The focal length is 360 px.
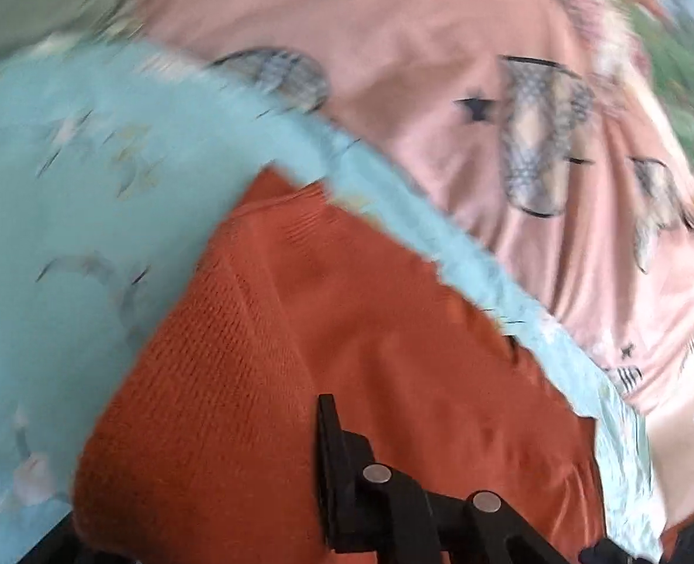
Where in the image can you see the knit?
(241, 414)

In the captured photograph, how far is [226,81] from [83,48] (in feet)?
0.561

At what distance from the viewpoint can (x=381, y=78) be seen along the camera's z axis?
35.9 centimetres

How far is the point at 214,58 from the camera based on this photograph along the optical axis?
351 millimetres

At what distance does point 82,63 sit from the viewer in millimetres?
232

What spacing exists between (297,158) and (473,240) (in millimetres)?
263

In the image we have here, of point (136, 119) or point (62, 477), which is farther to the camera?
point (136, 119)

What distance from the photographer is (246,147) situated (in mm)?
294

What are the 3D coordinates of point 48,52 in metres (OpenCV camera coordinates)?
(-0.283, -0.246, 0.212)

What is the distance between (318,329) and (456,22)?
37.8 cm

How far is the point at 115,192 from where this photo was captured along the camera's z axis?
184 mm

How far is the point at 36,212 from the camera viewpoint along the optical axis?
0.461ft

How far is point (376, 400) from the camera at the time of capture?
0.203m

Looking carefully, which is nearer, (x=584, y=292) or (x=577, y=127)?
(x=577, y=127)

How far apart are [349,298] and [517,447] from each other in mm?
211

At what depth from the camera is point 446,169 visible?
0.420 metres

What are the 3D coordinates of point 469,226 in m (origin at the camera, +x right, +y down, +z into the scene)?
(0.165, -0.075, 0.462)

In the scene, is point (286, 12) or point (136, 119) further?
point (286, 12)
